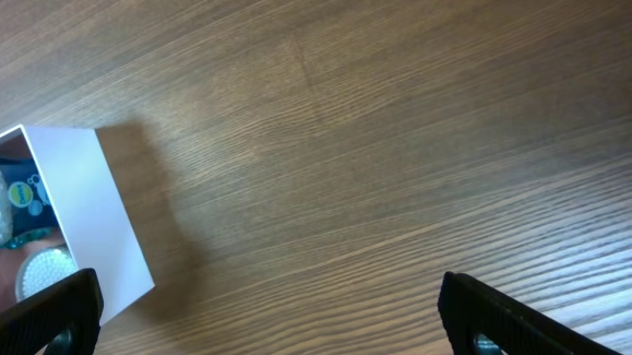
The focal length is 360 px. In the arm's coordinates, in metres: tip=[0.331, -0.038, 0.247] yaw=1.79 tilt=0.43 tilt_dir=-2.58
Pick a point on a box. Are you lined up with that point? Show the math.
Box: at (97, 234)
Where the gripper would land: (321, 186)
Error right in the picture ≈ -0.211 m
Error up in the picture ≈ -0.045 m
Picture right, in the arm's axes = (cos(yaw), sin(yaw)) = (cos(1.79), sin(1.79)) = (-0.217, 0.976)
Picture up, in the arm's axes = (-sin(yaw), cos(yaw)) = (-0.976, -0.217)
Move = error right · picture right + error up · picture up = -0.211 · (-0.217, 0.976) + (-0.045) · (-0.976, -0.217) = (0.090, -0.196) m
Target = tip + move = (0.331, -0.038) + (0.090, -0.196) = (0.421, -0.234) m
Length of the move = √(0.090² + (-0.196)²) = 0.216 m
Lined up (within 0.02 m)? 0.216 ≥ 0.02, so no
